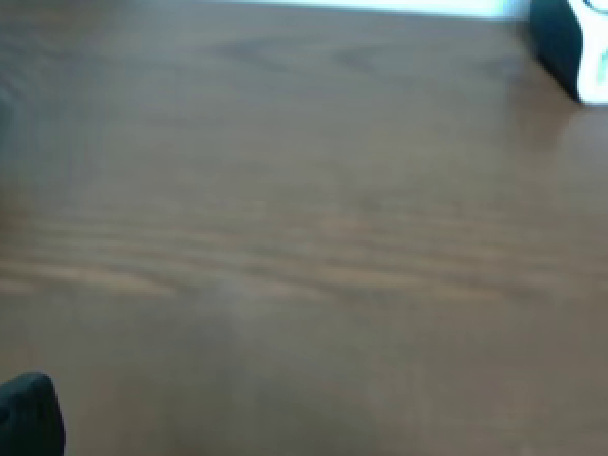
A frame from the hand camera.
Question: distance from camera to point (245, 52)?
(A) 132 mm
(B) 510 mm
(C) 259 mm
(D) 67 mm
Answer: (B)

Question: What's the depth of point (442, 403) in this frame?
(A) 282 mm
(B) 182 mm
Answer: (A)

Question: Measure point (403, 278) to point (17, 333), straight line.
(A) 122 mm
(B) 176 mm
(C) 85 mm
(D) 253 mm
Answer: (B)

Question: Looking at this photo, is point (551, 415) farther from the camera than point (403, 278)?
(A) Yes
(B) No
Answer: (B)

Question: How far from the camera would you say point (530, 237) is?
(A) 363 mm
(B) 1619 mm
(C) 766 mm
Answer: (A)

